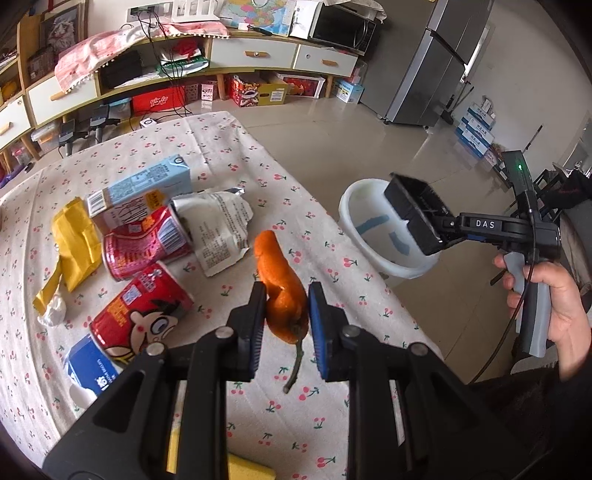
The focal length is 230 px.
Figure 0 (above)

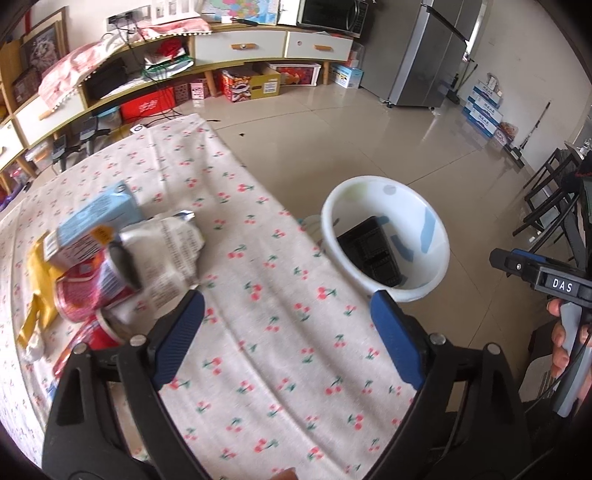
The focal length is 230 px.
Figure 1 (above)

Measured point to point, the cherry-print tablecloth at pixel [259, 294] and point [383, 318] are twelve centimetres apart.
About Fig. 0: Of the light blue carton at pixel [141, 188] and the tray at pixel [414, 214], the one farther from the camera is the tray.
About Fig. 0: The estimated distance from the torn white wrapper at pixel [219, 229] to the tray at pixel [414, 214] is twenty-one centimetres.
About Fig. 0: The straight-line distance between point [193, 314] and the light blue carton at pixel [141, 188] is thirteen centimetres.
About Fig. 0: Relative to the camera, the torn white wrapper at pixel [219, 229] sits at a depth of twenty-two centimetres.
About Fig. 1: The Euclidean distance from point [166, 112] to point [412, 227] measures one hundred twelve centimetres.
